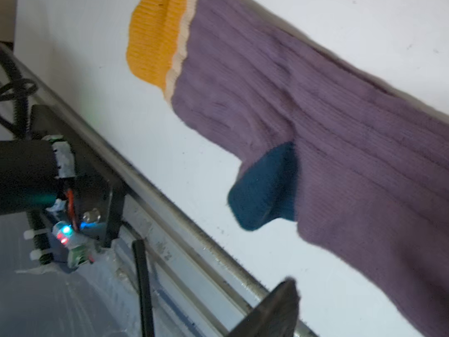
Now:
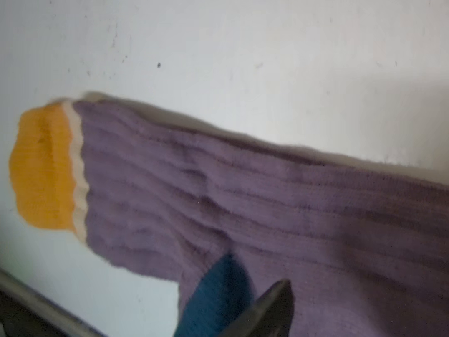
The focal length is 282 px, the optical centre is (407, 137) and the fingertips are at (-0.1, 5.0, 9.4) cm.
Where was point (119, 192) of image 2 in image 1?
[211, 66]
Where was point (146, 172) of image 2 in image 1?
[241, 56]
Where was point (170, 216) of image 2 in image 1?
[251, 97]
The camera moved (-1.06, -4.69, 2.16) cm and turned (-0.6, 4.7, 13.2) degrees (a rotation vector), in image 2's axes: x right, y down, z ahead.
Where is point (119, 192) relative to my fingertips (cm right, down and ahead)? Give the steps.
In image 1: (211, 66)
Lens distortion: small, but non-square pixels can throw off triangulation
Depth ~ 16.3 cm
Right of the camera ~ -16.7 cm
Down from the camera ~ 3.0 cm
From the fingertips = (right, down, depth) - fingertips = (-16.7, 3.0, 16.3) - (-0.1, 5.0, 9.4) = (-16.6, -2.0, 6.9) cm
If I closed now, would that point be between the fingertips? no
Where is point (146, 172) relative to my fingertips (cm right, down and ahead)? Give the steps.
In image 1: (241, 56)
Lens distortion: small, but non-square pixels can throw off triangulation
Depth ~ 15.0 cm
Right of the camera = (x - centre x) * depth / focal length = (146 - 407) * 15.0 / 282 = -13.9 cm
Down from the camera = (y - centre y) * depth / focal length = (172 - 137) * 15.0 / 282 = 1.9 cm
From the fingertips = (right, down, depth) - fingertips = (-13.9, 1.9, 15.0) - (-0.1, 5.0, 9.4) = (-13.8, -3.1, 5.6) cm
If I closed now, would that point be between the fingertips? no
